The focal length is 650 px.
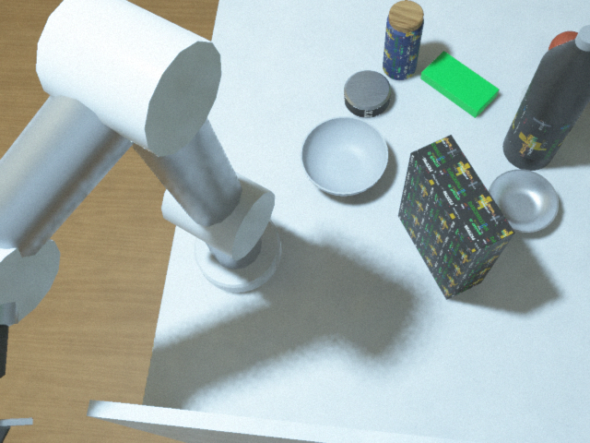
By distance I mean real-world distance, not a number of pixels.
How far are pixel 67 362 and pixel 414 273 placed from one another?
1061 millimetres

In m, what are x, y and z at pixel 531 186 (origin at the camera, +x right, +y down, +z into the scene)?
(0.401, -0.059, 1.094)

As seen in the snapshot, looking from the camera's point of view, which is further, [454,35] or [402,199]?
[454,35]

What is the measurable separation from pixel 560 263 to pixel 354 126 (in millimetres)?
412

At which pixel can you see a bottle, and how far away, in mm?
(550, 104), 937 mm

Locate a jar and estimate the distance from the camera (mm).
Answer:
[403, 40], 1090 mm

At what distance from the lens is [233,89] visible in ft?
4.01

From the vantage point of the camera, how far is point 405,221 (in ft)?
3.52

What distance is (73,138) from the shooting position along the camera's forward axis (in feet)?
1.87

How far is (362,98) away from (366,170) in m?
0.13

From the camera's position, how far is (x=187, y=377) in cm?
102.5

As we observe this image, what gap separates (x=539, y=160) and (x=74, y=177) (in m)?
0.78

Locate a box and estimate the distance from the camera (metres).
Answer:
(452,217), 0.852 metres

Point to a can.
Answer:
(367, 93)

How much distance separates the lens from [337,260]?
108.1cm

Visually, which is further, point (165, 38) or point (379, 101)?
point (379, 101)

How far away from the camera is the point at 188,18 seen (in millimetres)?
2105

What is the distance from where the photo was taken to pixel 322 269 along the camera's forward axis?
1.08 meters

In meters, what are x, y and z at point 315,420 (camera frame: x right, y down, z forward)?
(0.032, 0.303, 0.987)

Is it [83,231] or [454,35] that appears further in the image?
[83,231]

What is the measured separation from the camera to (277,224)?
3.651 ft
